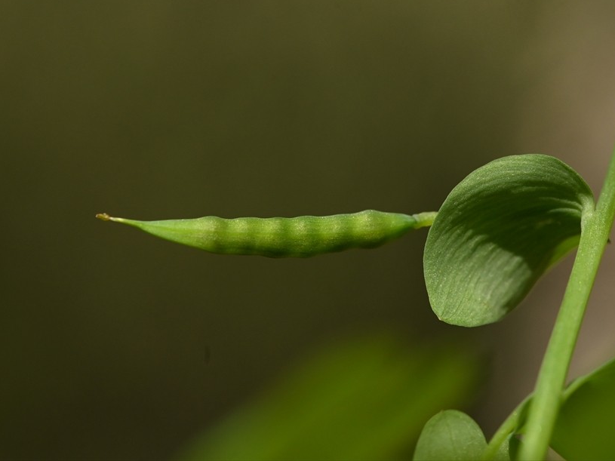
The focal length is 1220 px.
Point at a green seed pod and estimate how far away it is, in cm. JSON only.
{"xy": [283, 232], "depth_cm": 7.1}
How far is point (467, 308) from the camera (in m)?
0.07
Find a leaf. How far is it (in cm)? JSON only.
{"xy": [502, 235], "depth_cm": 7.6}
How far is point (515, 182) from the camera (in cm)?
7.2
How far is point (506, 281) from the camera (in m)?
0.08
